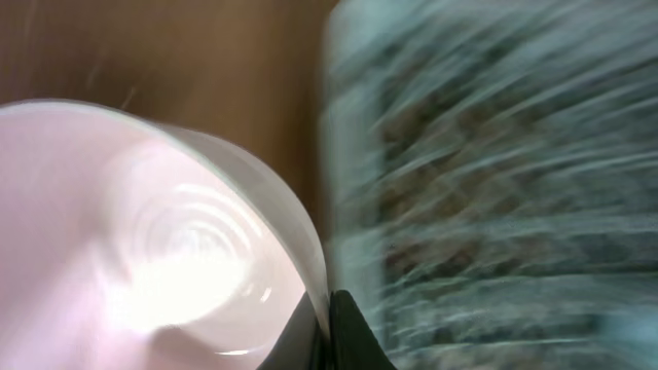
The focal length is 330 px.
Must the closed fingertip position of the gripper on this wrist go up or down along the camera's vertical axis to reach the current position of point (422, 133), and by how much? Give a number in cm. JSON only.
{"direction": "up", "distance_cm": 8.1}

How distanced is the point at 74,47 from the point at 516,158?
16.01 inches

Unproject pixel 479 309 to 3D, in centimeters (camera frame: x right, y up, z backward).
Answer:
(13.3, -10.9, -28.8)

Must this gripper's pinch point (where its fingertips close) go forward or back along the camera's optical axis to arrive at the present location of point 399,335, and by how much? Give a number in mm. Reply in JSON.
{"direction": "forward", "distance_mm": 190}

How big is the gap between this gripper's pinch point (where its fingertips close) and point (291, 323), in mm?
25

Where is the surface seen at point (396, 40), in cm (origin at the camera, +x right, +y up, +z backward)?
(6.5, 13.2, -30.6)

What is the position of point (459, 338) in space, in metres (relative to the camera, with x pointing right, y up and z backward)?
(0.115, -0.134, -0.286)

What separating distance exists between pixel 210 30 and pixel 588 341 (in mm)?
429

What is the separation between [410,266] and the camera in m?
0.29

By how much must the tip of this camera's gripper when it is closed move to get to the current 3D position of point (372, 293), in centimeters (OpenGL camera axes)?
(4.0, -6.0, -19.3)

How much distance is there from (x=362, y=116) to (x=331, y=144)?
0.04 meters

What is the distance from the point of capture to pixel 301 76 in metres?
0.31

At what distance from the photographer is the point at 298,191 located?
0.986 ft

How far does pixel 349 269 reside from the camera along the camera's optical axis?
291 millimetres

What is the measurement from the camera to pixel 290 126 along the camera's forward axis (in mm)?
304

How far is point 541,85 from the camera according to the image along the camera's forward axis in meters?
0.29

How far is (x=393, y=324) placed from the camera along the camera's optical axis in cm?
28.6

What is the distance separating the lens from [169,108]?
11.77 inches

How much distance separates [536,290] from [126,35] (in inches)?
16.90

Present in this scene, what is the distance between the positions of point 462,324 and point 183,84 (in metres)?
0.33

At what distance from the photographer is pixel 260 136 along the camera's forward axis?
0.30m

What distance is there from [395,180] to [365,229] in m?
0.05
